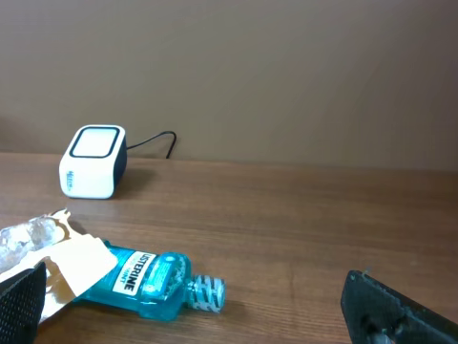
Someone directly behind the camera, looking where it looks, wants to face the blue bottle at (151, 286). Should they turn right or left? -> Left
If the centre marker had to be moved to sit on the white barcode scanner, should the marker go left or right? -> Left
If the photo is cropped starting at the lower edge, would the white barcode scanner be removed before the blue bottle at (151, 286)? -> No
